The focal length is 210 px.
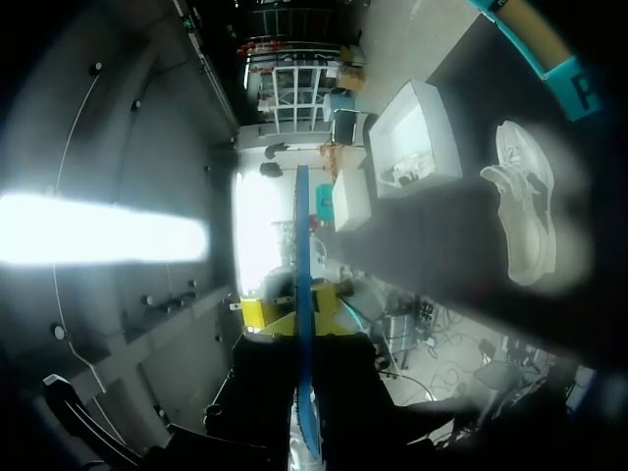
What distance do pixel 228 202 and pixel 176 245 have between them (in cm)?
187.6

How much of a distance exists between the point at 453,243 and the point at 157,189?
3377 mm

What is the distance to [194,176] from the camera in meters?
3.44

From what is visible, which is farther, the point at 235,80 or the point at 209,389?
the point at 235,80

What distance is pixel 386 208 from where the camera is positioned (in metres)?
0.92

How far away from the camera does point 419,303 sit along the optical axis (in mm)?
1744

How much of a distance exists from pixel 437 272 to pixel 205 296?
3719 millimetres

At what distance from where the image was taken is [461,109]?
33.8cm

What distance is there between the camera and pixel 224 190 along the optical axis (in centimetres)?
440.9

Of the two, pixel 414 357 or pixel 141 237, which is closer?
pixel 414 357

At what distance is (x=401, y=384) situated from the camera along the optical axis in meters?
1.93

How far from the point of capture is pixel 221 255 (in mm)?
4347

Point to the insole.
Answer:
(302, 255)

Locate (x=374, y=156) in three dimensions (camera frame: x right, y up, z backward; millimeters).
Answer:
(265, 320, -753)

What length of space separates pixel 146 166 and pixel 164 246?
47.33 inches

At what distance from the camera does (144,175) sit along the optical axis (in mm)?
2101

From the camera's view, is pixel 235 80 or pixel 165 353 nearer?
pixel 165 353

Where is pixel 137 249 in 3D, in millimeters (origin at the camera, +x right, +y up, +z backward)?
(-2138, -163, -1958)
